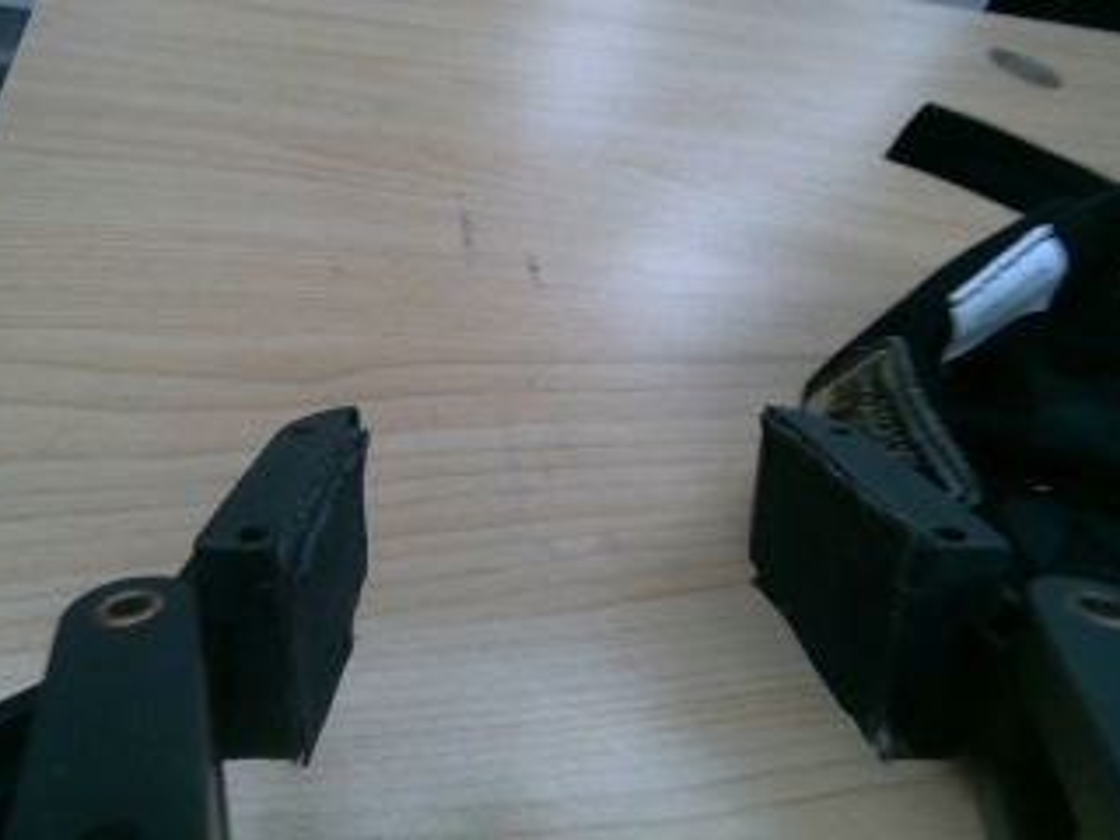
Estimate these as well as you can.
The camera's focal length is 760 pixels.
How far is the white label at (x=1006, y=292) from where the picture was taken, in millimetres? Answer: ~161 millimetres
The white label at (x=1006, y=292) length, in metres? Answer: ~0.030 metres
